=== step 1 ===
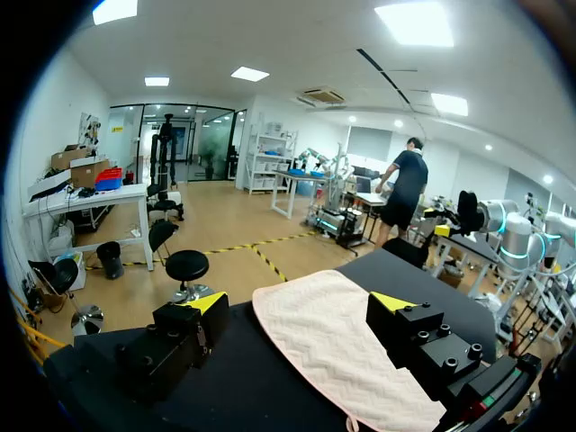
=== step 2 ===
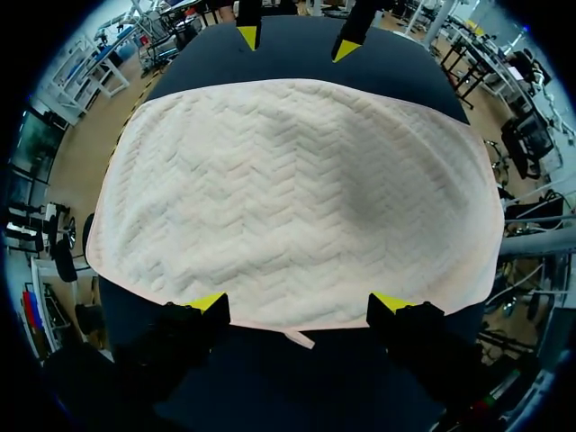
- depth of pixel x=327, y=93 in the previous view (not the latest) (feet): 8.9
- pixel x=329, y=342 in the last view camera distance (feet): 0.6
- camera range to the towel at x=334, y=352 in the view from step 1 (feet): 1.0
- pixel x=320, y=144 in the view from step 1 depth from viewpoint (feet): 14.0
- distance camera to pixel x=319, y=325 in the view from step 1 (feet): 1.2
